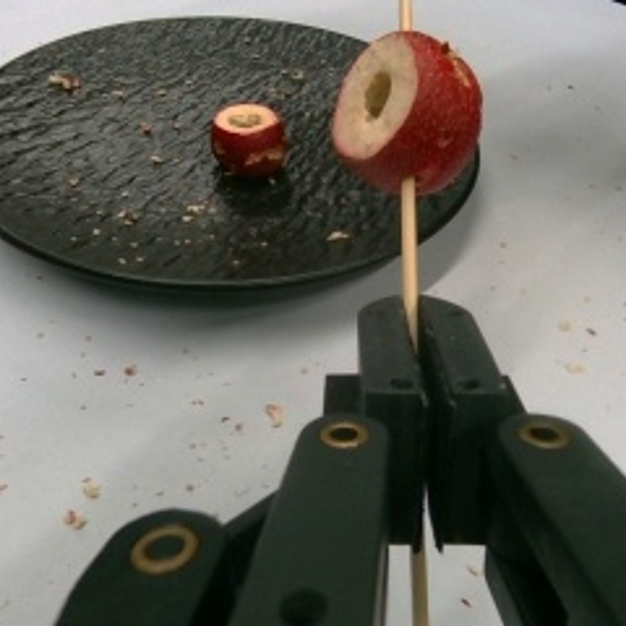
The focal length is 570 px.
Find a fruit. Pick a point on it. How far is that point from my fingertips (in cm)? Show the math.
Where the fingertips would meet: pixel (400, 350), depth ≈ 11.4 cm
Fruit: pixel (408, 116), depth ≈ 9.7 cm
Forward = object depth − fingertip depth = 9.7 − 11.4 = -1.7 cm
Right of the fingertips ≈ 0.0 cm
Down from the fingertips ≈ -4.1 cm
Total distance = √(forward² + right² + down²) = √((-1.7)² + 0.0² + (-4.1)²) = 4.4 cm
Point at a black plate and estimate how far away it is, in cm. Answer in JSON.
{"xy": [82, 165], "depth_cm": 21.8}
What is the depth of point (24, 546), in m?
0.135
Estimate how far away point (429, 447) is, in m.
0.082
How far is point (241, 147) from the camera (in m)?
0.216
